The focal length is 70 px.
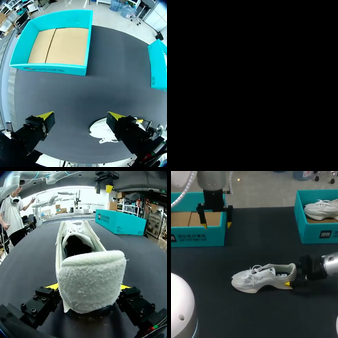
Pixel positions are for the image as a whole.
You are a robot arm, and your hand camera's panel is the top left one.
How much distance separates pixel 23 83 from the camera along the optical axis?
0.34m

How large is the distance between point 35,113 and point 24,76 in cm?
23.9

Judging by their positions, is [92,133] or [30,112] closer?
[92,133]

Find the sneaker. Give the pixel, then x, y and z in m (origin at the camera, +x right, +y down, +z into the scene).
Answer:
(100,131), at (0.074, 0.210, 0.267)

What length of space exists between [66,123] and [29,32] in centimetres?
57.3

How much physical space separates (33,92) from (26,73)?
12.8cm

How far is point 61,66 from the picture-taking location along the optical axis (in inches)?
7.80

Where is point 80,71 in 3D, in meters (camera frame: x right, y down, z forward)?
(-0.010, -0.041, 0.241)

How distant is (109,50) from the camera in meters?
0.34

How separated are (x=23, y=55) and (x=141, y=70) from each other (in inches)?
27.07

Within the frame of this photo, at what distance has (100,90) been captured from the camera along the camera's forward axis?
12.99 inches

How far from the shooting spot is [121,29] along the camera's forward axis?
1.061 ft

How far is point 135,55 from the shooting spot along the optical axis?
33.0cm

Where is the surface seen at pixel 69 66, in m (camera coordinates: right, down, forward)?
(-0.040, -0.049, 0.197)

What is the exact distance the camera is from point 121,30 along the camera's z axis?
13.07 inches

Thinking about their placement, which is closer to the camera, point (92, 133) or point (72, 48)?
point (92, 133)

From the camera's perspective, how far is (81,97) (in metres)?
0.33

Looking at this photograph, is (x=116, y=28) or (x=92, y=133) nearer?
(x=92, y=133)
